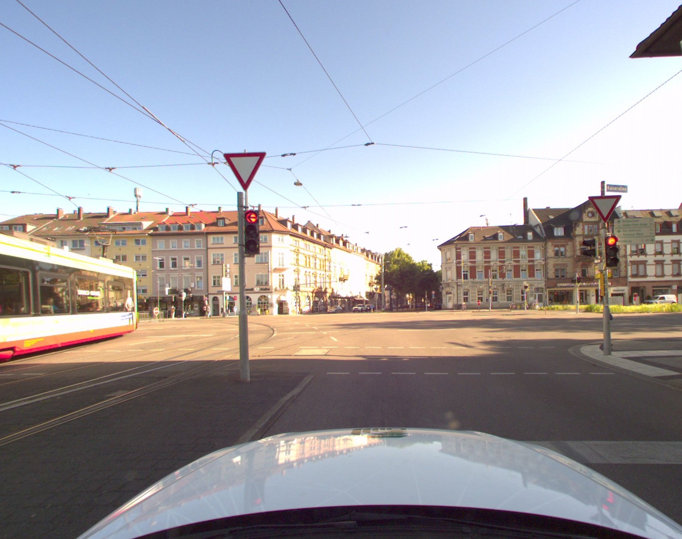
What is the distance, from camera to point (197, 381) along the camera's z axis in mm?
6283

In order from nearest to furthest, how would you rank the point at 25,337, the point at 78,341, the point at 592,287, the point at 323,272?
1. the point at 25,337
2. the point at 78,341
3. the point at 592,287
4. the point at 323,272

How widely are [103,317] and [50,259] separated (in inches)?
145

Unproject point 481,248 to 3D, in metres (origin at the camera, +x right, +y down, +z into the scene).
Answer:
(24.13, -3.49, 55.81)

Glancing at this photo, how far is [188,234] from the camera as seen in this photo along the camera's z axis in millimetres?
62007

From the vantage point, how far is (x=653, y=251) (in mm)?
52209

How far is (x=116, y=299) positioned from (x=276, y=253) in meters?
44.0

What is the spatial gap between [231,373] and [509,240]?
190 feet

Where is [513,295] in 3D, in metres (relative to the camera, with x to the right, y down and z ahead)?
(29.61, 4.35, 54.73)

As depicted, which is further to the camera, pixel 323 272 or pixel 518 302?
pixel 323 272

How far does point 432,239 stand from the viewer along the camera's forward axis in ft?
73.7

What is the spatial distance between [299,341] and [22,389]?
738 cm

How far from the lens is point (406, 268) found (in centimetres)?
6808

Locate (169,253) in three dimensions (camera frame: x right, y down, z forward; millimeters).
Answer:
(-29232, -2587, 62241)

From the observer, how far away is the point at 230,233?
61332mm

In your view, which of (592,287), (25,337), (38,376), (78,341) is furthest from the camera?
(592,287)

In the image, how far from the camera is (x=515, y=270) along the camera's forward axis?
54787mm

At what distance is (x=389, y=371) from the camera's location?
689 cm

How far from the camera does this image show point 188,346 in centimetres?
1207

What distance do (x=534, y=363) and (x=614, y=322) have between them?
15436 millimetres

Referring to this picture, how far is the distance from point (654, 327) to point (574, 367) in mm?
12275

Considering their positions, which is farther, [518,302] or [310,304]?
[310,304]

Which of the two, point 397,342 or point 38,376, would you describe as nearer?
point 38,376
